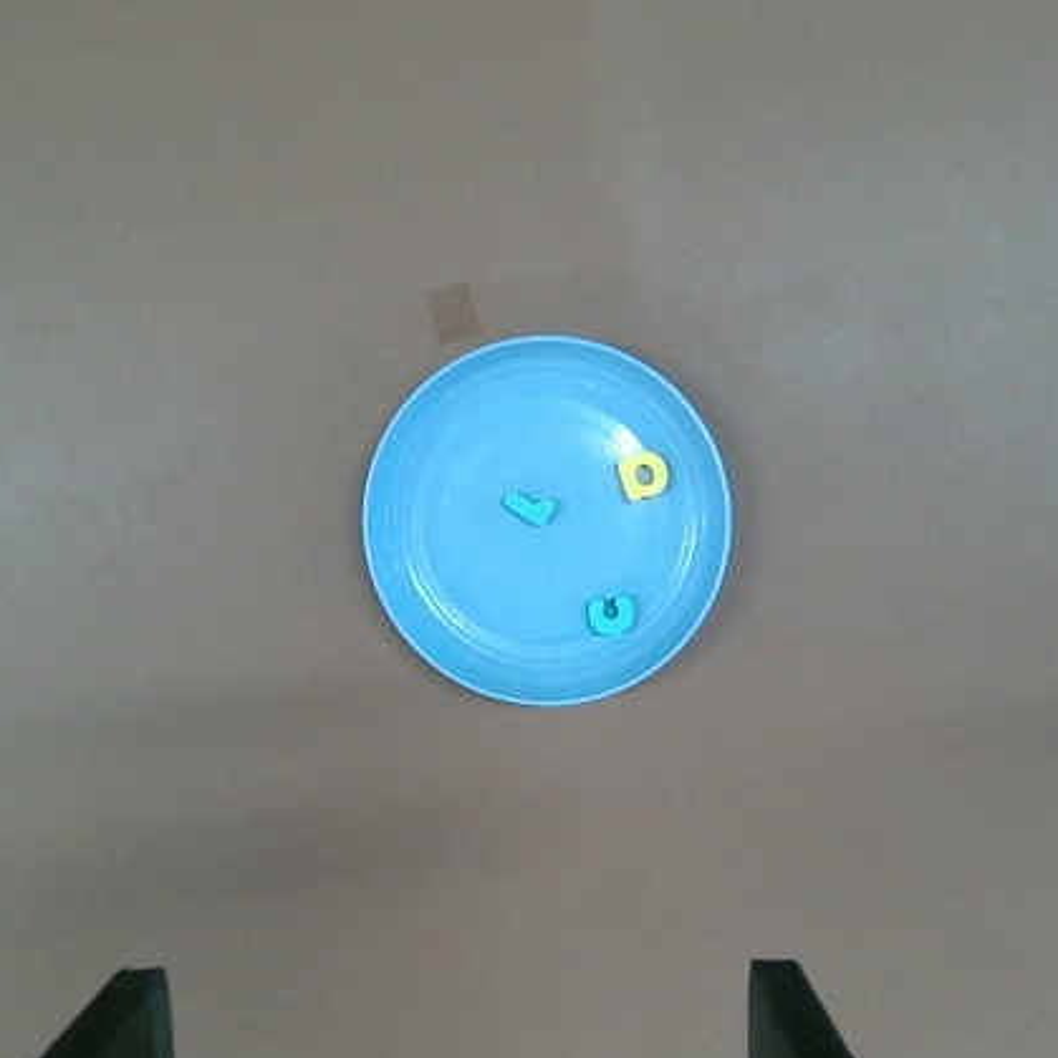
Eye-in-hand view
1. depth of the blue plate
Give it in inches. Tell me briefly.
Roughly 21.4 inches.
2. The blue plate width (inches)? Tell me briefly.
roughly 7.8 inches
